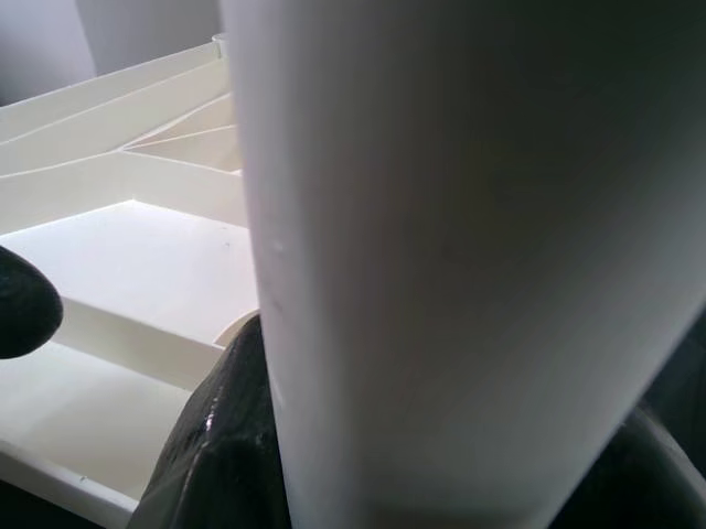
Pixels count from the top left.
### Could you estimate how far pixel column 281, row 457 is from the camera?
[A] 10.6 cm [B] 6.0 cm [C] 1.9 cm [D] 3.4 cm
B

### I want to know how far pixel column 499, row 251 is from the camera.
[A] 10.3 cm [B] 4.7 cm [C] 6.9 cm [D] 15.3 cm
B

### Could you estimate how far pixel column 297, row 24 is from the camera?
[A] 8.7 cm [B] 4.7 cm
B

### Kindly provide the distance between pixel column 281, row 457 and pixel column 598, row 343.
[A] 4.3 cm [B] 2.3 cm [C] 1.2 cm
A

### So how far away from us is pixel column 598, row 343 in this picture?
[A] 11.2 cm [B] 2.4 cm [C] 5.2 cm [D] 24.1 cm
C

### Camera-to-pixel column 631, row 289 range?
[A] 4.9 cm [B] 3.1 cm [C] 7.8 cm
A

